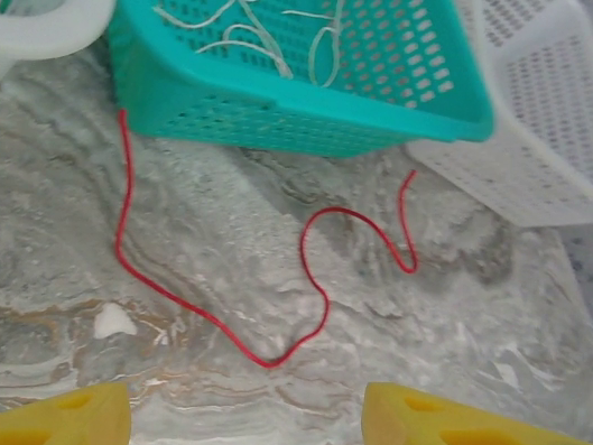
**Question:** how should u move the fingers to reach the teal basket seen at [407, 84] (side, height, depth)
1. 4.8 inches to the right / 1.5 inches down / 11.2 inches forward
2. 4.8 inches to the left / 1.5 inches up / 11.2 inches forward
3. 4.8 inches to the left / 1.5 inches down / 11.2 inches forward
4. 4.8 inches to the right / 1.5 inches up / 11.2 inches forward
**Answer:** 4

